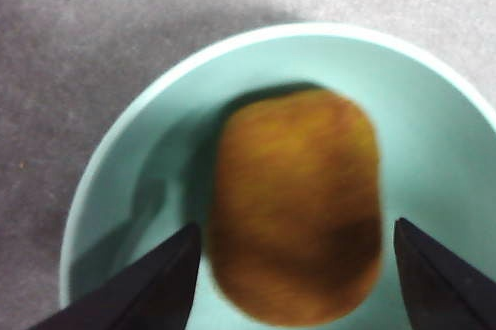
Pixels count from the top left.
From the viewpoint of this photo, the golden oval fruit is 12.0 cm away.
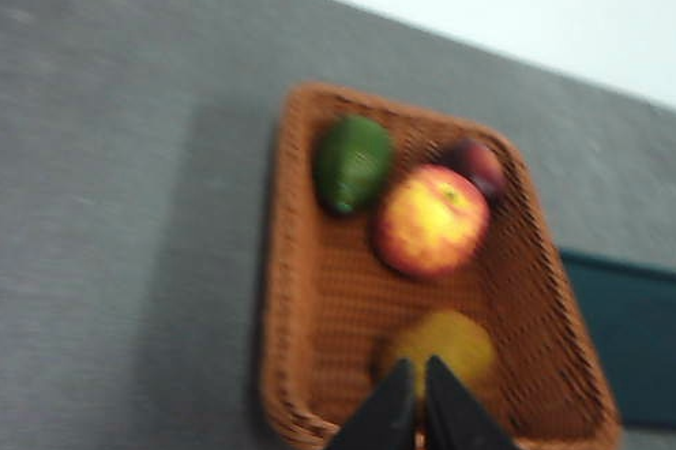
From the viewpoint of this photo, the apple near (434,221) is 38.9 cm away.
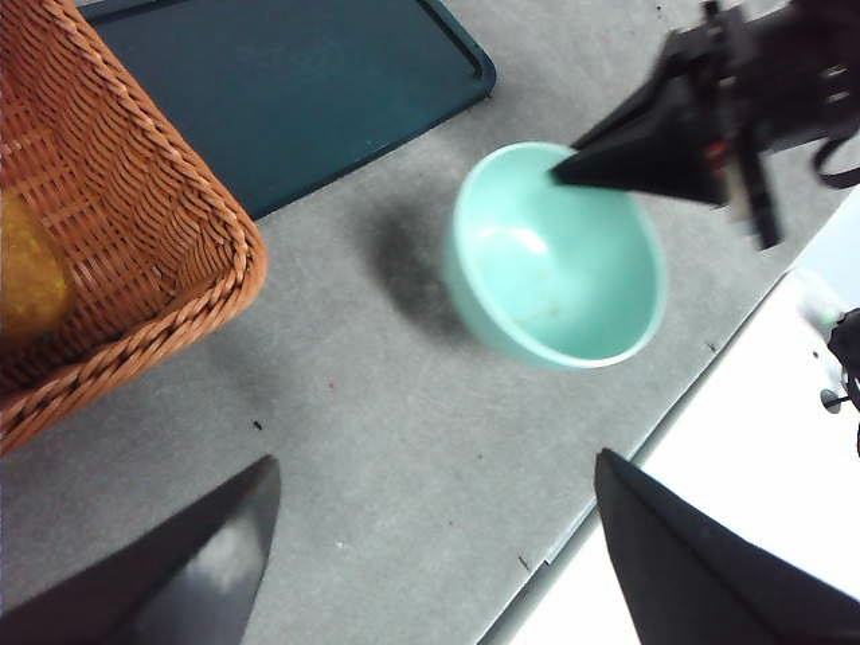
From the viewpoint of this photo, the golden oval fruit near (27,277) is 24.4 cm away.
